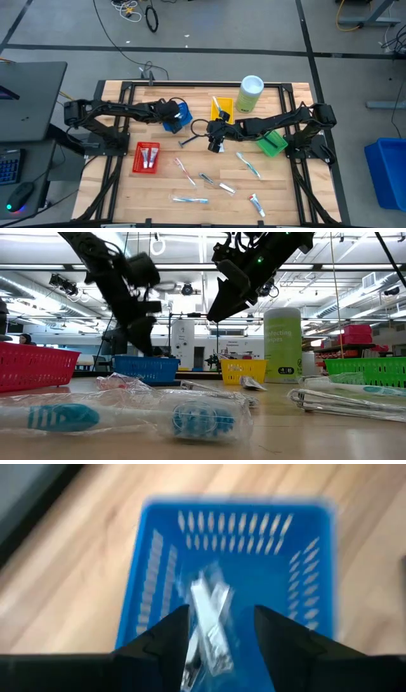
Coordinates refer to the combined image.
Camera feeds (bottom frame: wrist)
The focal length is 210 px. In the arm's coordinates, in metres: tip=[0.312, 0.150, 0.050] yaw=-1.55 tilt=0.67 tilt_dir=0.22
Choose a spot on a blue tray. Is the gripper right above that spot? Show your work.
Blue tray: pixel (158, 578)
Where the gripper would land: (228, 625)
Error right in the picture ≈ -0.046 m
Error up in the picture ≈ 0.030 m
Picture right, in the arm's axes = (cos(yaw), sin(yaw)) = (cos(-1.55), sin(-1.55)) = (0.021, -1.000)
Picture up, in the arm's axes = (-sin(yaw), cos(yaw)) = (1.000, 0.021)
Move = error right × picture right + error up × picture up = -0.046 × (0.021, -1.000) + 0.030 × (1.000, 0.021) = (0.029, 0.047) m
Goal = tip + move = (0.312, 0.150) + (0.029, 0.047) = (0.341, 0.197) m
Length of the move = √(0.029² + 0.047²) = 0.055 m
Lined up (within 0.02 m)? 0.055 ≥ 0.02, so no
